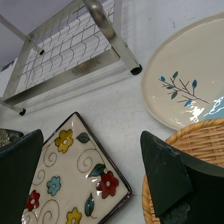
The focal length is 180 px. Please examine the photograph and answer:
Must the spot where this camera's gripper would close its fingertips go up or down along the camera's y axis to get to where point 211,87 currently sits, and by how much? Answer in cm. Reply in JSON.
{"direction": "up", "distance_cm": 5.2}

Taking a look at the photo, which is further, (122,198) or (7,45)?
(7,45)

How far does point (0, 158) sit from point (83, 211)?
0.231m

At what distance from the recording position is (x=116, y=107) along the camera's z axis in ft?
1.147

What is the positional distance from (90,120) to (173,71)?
17.9cm

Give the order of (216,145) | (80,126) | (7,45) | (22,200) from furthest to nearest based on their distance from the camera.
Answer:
(7,45)
(80,126)
(216,145)
(22,200)

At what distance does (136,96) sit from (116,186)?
0.157 meters

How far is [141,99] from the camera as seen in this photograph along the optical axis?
32.6 cm

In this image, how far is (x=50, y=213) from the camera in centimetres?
30.5

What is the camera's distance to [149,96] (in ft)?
1.018

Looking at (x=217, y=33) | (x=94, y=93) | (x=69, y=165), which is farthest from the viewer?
(x=94, y=93)

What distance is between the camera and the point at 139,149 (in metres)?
0.284

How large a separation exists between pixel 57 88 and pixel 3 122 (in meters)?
0.256

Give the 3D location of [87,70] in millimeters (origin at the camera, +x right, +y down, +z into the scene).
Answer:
(-47, -81, 357)

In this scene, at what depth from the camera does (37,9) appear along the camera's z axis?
2.084 ft

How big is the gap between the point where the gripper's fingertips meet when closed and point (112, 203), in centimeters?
15.1

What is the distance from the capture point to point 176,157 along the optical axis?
0.091 metres

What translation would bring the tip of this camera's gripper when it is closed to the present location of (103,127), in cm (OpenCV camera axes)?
(0.1, 1.1, 19.4)

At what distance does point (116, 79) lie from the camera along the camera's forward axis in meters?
0.384

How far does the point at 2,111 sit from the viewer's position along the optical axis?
644mm

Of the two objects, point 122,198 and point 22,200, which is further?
point 122,198

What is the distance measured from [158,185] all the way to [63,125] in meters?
0.304

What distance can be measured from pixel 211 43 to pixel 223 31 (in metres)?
0.023

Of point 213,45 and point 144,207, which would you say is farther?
point 213,45

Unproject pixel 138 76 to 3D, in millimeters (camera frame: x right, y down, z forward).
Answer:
(51, -68, 354)

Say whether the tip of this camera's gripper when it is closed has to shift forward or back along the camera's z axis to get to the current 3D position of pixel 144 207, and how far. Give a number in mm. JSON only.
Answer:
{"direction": "forward", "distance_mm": 70}

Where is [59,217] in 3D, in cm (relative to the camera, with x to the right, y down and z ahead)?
(-8.6, 17.4, 29.2)
